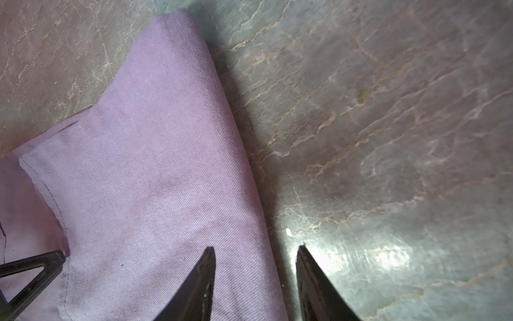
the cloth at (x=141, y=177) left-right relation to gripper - Left
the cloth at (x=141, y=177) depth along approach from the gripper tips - 0.072 meters
